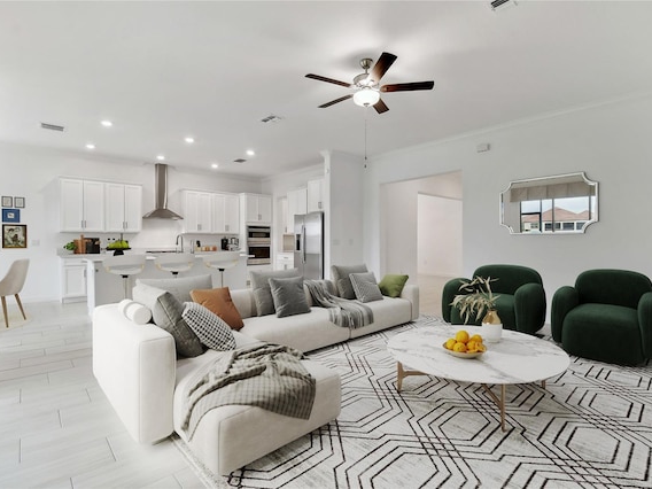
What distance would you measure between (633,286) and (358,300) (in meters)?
2.92

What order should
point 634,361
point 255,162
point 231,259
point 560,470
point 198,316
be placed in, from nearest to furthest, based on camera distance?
point 560,470 → point 198,316 → point 634,361 → point 231,259 → point 255,162

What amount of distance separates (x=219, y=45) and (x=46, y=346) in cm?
366

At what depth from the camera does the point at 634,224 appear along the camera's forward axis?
158 inches

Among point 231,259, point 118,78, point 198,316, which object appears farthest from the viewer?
point 231,259

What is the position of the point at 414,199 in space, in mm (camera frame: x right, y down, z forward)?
(2060, -1046, 7994)

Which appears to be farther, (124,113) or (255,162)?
(255,162)

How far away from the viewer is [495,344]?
2.71 meters

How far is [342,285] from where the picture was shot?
453cm

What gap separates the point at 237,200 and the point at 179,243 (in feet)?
5.69

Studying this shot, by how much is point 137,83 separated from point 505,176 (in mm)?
4893

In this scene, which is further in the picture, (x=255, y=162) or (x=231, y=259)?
(x=255, y=162)

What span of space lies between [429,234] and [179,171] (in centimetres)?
736

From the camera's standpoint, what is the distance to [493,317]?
274 cm

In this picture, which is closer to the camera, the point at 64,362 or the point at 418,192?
the point at 64,362

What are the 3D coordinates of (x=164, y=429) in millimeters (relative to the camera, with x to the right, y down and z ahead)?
(-928, 1069, 2033)

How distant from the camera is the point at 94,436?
7.05 ft

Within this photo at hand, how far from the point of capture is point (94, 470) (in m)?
1.84

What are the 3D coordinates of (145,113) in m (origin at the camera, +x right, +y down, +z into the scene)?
(-2.37, -1.72, 4.63)

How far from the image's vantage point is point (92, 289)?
515cm

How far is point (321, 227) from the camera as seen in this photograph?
22.4 feet

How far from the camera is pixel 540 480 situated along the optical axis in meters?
1.71

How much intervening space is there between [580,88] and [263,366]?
439cm
